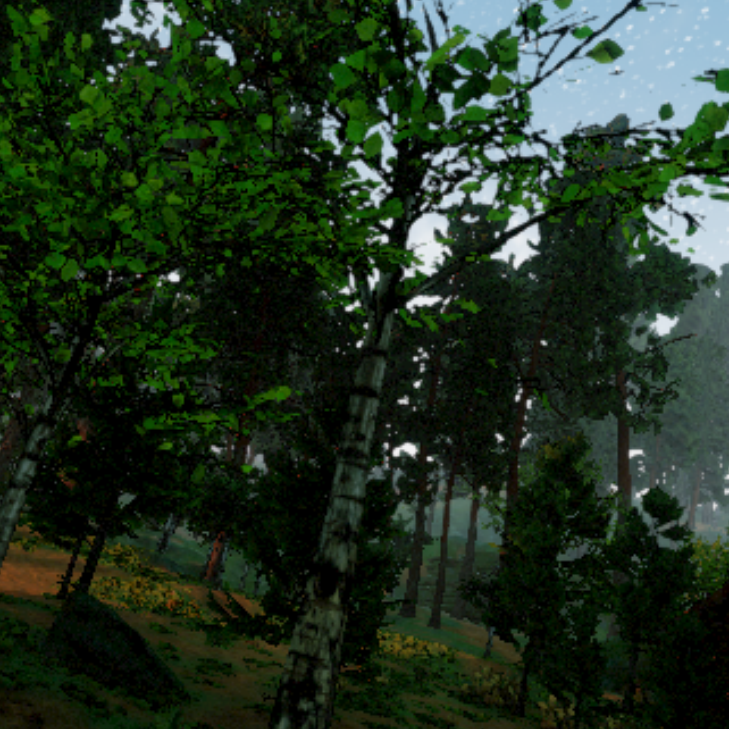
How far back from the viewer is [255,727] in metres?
13.5

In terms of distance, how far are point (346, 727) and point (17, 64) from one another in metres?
14.2

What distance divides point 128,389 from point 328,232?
1473 centimetres

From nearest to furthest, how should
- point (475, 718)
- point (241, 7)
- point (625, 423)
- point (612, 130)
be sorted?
point (475, 718)
point (241, 7)
point (625, 423)
point (612, 130)

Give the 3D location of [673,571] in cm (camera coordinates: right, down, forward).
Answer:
(1208, 800, 2998)

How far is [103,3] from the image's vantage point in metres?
43.9

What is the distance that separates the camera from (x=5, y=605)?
19.1 m

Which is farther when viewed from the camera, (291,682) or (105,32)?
(105,32)

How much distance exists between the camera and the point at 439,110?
8.55 m

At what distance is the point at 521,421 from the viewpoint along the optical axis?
63.4 meters

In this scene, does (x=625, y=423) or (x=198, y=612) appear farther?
(x=625, y=423)

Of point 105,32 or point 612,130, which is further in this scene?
point 612,130

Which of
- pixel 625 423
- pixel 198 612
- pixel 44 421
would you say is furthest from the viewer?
pixel 625 423

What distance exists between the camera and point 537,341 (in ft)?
217

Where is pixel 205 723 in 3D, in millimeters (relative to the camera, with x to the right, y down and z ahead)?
(-2662, 5865, 12292)

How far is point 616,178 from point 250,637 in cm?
947

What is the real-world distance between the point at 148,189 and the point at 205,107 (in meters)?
3.18

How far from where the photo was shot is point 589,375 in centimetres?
6523

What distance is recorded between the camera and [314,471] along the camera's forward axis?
1324 centimetres

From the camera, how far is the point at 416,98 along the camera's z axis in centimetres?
819

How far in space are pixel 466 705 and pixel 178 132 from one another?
21867mm

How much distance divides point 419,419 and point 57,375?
50.9 meters

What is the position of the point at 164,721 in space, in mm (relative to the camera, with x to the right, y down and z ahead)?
(-2499, 4367, 9180)
